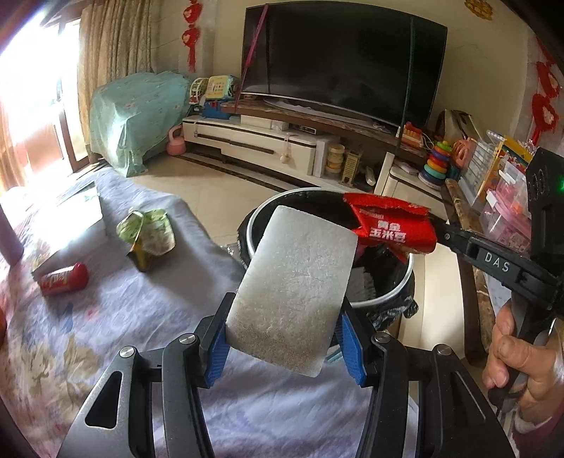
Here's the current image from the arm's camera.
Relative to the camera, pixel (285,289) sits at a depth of 10.0 cm.
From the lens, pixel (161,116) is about 123.4 cm away.
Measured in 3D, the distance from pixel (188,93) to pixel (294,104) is 88.7 cm.
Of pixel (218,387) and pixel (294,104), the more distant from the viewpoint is pixel (294,104).
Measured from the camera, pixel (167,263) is 21.9 cm away.
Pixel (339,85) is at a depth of 91.2 cm.
